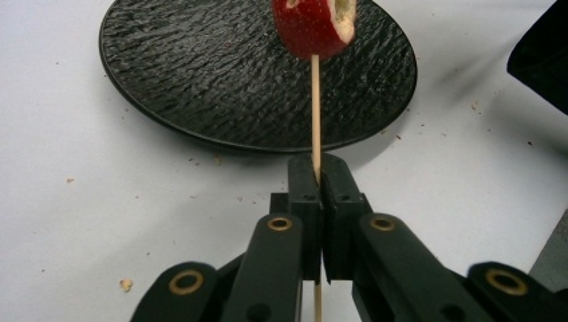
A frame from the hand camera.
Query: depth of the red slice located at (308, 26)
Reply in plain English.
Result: Its depth is about 8.7 cm.
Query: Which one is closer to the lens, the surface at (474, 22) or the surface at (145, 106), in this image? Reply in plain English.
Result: The surface at (145, 106) sits closer.
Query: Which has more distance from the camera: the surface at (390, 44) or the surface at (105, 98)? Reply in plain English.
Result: The surface at (390, 44) sits farther back.
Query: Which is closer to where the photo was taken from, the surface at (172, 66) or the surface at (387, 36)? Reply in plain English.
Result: Looks like the surface at (172, 66).
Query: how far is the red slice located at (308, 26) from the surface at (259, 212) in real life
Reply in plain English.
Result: Straight line: 9.1 cm.
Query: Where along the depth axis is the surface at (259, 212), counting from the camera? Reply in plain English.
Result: Its depth is about 14.6 cm.
